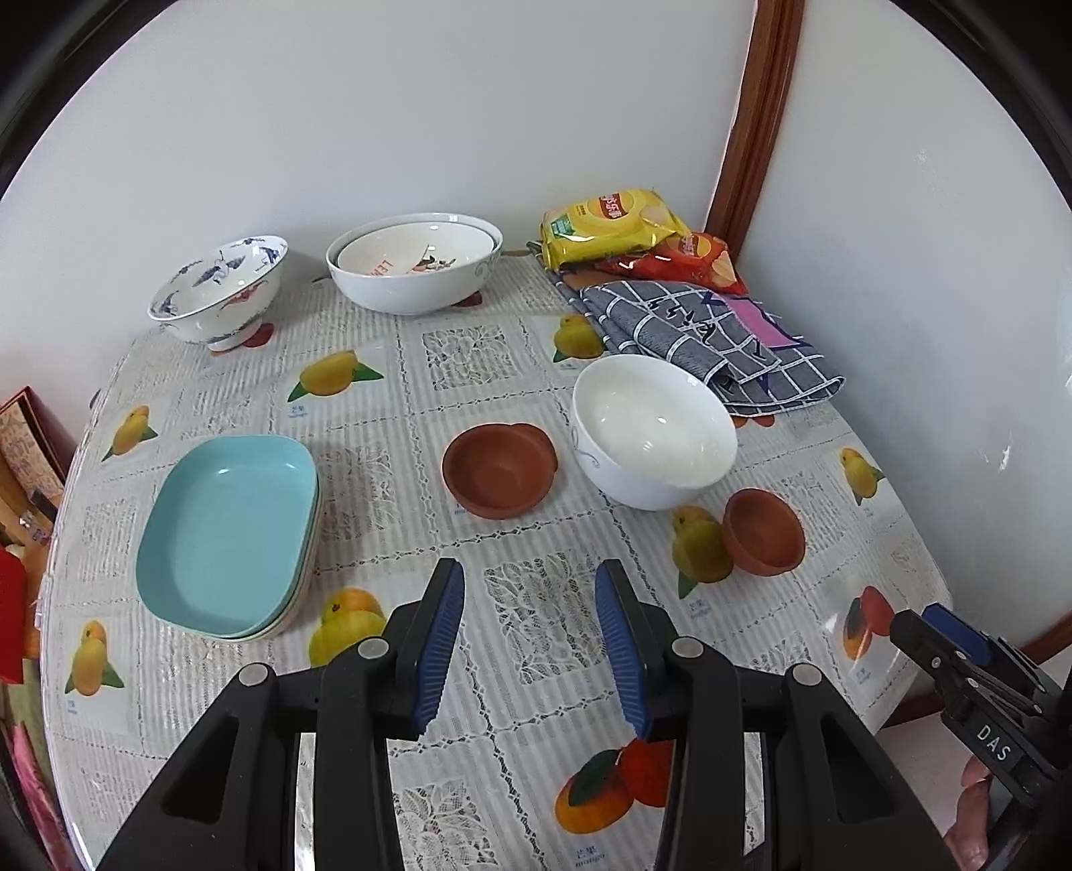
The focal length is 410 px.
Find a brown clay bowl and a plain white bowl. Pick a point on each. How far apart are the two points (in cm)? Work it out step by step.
Brown clay bowl: pixel (500, 473), depth ≈ 28.5 cm
Plain white bowl: pixel (654, 433), depth ≈ 31.6 cm
Offset across the image ≈ 12.3 cm
Depth offset = 31.6 - 28.5 = 3.1 cm
Total distance = √(offset across the image² + depth offset²) = √(12.3² + 3.1²) = 12.7 cm
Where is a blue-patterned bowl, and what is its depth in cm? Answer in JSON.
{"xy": [218, 292], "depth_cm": 37.4}
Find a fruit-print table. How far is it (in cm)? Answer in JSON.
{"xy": [470, 362], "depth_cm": 36.9}
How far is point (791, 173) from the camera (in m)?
0.43
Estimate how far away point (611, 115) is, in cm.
41.5
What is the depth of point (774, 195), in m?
0.48
